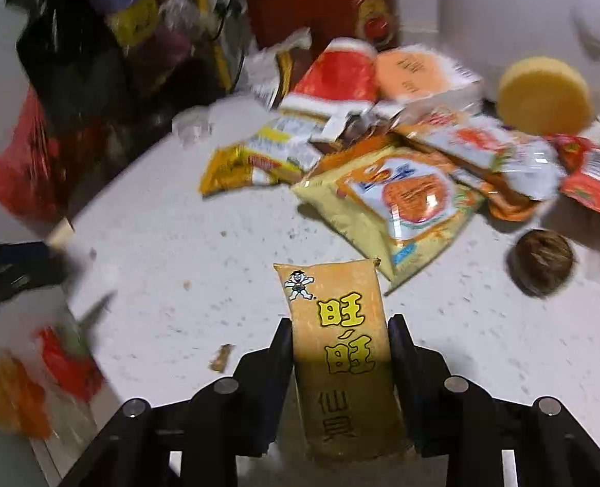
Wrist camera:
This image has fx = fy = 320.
Need the farther of the yellow sponge at x=545, y=97 and the snack packet at x=340, y=356 from the camera.
the yellow sponge
From the camera's point of view, which is nearer: the white speckled tabletop at x=160, y=253 or point x=236, y=62?
the white speckled tabletop at x=160, y=253
The snack packet at x=340, y=356 to point x=175, y=311, how far?
13.1 centimeters
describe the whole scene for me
A black two-fingered gripper is at the bottom of the view, with an orange-yellow packet with Chinese characters between its fingers. Behind it, a white speckled surface holds a pile of colourful packets, a round brown item and a round yellow item. Plastic bags and other clutter are off to the left.
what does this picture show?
A robot gripper with a yellow-orange snack packet between its fingers, over a white speckled table with more packets piled on it.
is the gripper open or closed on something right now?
closed around a packet
Can you measure the yellow sponge at x=545, y=97 to the white speckled tabletop at x=160, y=253?
33.1 centimeters
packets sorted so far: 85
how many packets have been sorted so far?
85 packets
